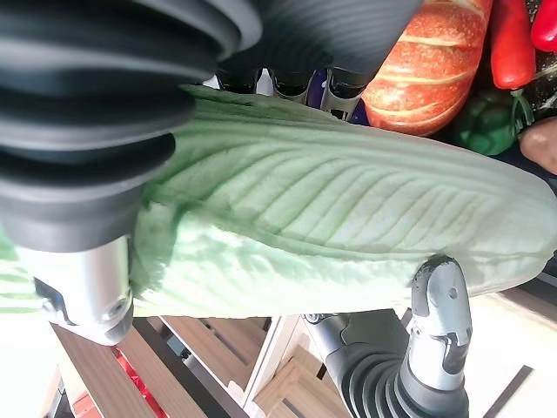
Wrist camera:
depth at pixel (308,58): 3 inches
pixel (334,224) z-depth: 4 inches
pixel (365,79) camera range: 4 inches
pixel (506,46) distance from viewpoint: 12 inches
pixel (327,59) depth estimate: 3 inches
